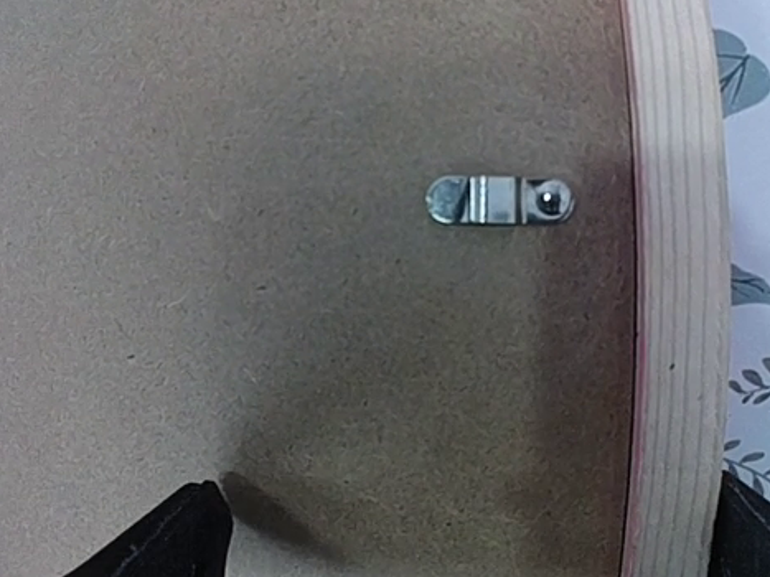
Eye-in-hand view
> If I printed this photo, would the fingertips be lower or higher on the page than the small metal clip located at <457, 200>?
lower
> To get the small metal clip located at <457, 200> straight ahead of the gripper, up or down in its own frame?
up
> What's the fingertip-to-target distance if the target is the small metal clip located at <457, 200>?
~6 centimetres
